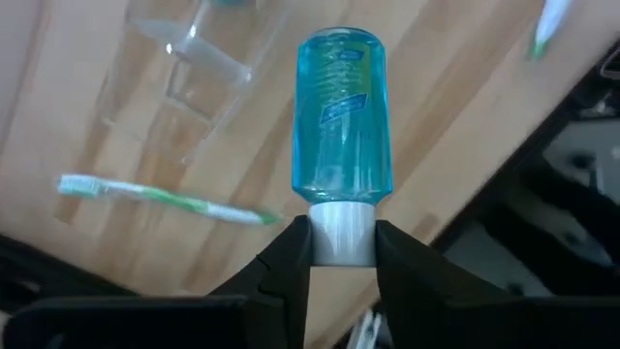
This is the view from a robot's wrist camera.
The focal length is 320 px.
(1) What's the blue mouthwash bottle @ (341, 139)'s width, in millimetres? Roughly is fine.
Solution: Probably around 33 mm.
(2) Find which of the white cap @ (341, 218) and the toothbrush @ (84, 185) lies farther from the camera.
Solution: The toothbrush is further.
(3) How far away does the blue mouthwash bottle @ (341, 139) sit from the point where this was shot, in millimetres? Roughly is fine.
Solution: Close to 105 mm.
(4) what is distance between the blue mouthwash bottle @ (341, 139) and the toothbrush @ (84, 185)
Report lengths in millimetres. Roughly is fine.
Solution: That's roughly 262 mm.
